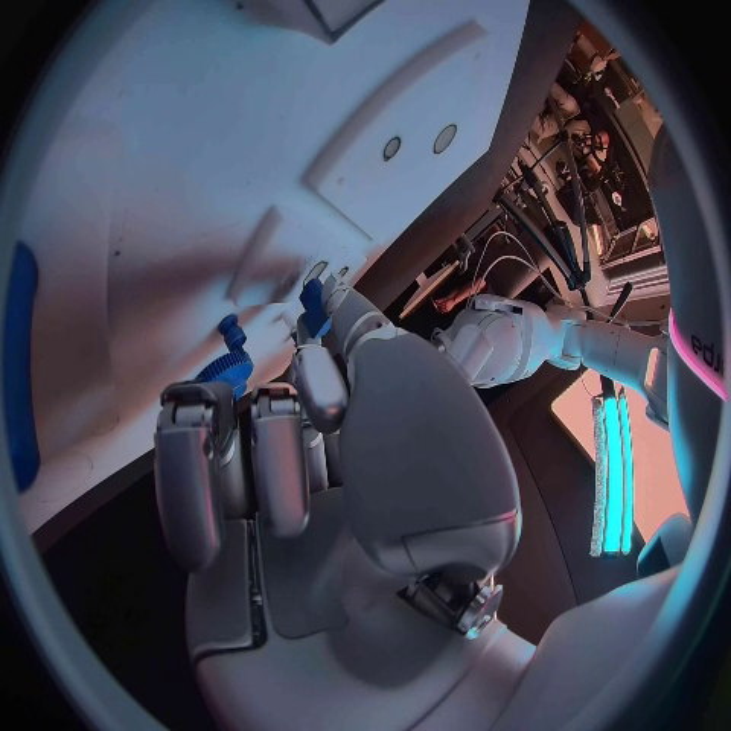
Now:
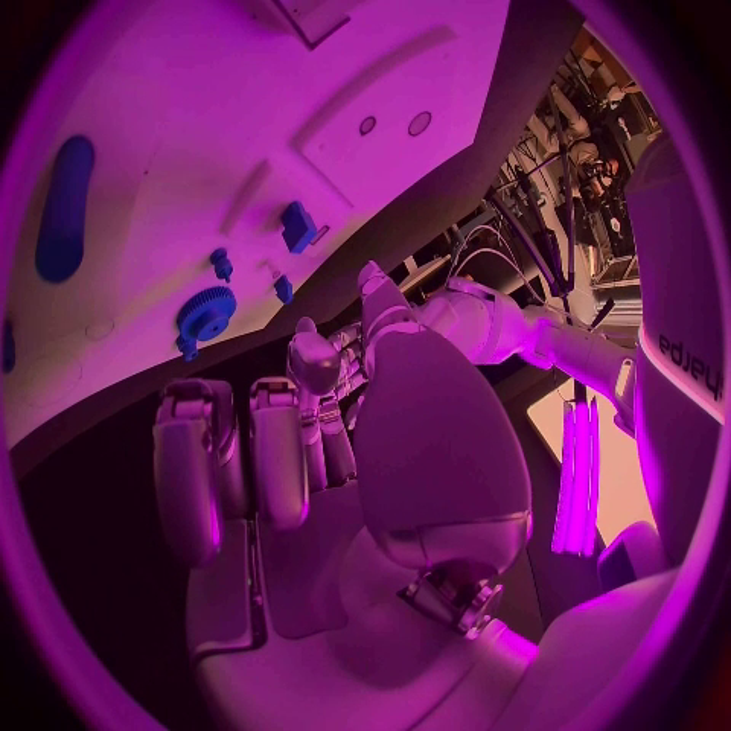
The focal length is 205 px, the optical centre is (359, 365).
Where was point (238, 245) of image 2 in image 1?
[249, 311]
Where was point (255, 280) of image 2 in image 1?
[270, 336]
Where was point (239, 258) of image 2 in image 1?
[252, 322]
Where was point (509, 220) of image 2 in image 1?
[515, 215]
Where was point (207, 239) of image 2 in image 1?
[213, 312]
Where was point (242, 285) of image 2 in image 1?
[257, 345]
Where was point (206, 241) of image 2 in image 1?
[211, 314]
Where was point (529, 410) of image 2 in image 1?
[552, 406]
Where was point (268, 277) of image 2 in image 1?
[284, 329]
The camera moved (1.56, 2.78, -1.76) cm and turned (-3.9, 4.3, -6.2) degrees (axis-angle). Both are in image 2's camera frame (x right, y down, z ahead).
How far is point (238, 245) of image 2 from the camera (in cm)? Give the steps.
In image 1: (249, 311)
Lens distortion: too large to triangulate
Estimated depth ≈ 13.3 cm
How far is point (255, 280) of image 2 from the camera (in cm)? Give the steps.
In image 1: (270, 336)
Lens distortion: too large to triangulate
Estimated depth ≈ 19.5 cm
